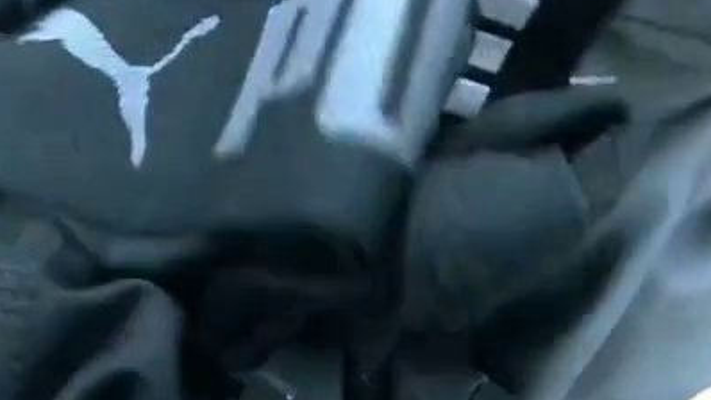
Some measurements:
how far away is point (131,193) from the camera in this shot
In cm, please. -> Roughly 10.0 centimeters from the viewpoint.
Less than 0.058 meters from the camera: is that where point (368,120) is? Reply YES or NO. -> NO
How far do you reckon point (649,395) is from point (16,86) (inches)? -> approx 5.4 inches
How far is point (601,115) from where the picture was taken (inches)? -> The depth is 4.0 inches.
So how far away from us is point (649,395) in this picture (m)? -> Estimated at 0.119 meters.
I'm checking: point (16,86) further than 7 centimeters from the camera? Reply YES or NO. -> YES
